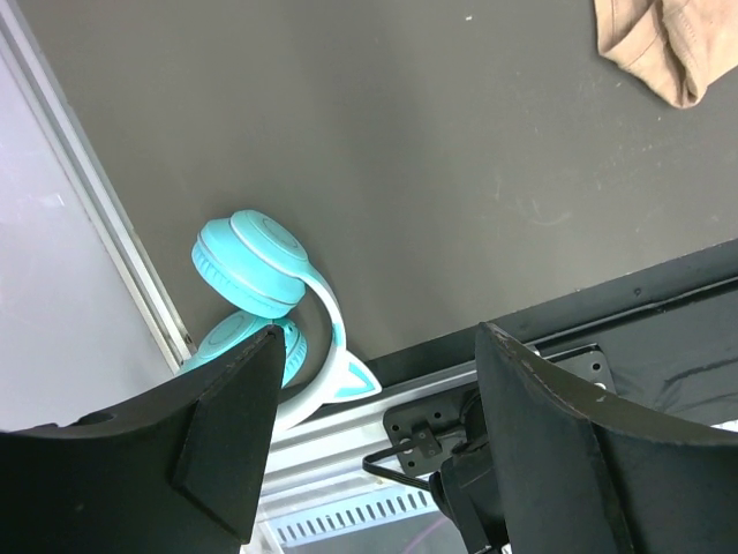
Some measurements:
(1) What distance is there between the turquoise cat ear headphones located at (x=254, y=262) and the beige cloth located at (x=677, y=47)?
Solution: 32.2 centimeters.
